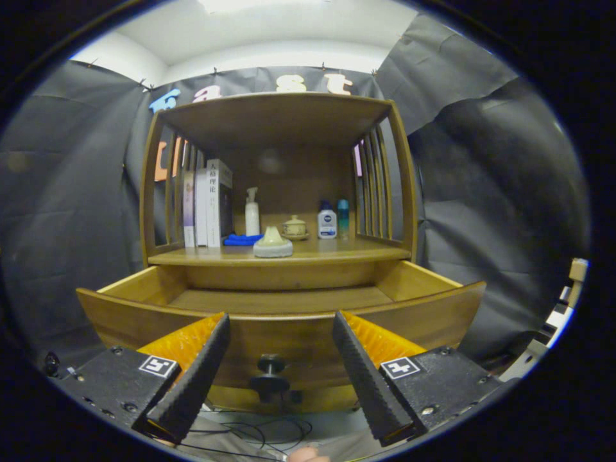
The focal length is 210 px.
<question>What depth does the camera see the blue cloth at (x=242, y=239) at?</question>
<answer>537 mm</answer>
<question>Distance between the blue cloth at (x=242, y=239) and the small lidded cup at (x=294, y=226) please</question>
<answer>163 mm</answer>
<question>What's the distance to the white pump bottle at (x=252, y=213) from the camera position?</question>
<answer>639 mm</answer>
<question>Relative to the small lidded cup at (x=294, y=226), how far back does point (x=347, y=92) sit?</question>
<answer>306 mm</answer>
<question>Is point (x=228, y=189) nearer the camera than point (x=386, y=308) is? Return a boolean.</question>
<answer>False</answer>
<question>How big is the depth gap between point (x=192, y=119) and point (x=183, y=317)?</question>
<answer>234 mm</answer>
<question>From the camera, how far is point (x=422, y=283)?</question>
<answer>294 mm</answer>
